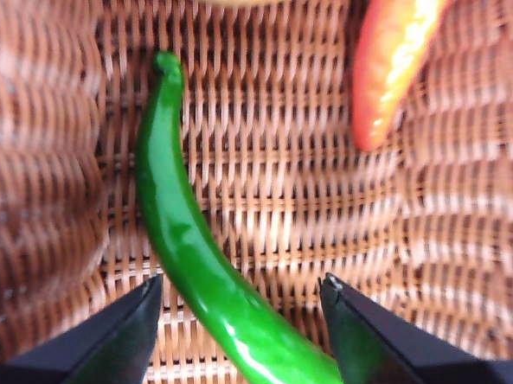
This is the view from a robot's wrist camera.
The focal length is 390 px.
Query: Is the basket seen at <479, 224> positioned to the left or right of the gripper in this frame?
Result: right
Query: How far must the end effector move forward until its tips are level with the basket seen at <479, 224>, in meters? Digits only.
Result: 0.042
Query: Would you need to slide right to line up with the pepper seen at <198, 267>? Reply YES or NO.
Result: NO
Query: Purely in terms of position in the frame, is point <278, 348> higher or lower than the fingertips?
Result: lower
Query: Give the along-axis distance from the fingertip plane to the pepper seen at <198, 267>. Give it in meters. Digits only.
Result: 0.016
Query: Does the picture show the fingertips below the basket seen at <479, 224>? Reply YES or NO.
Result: YES
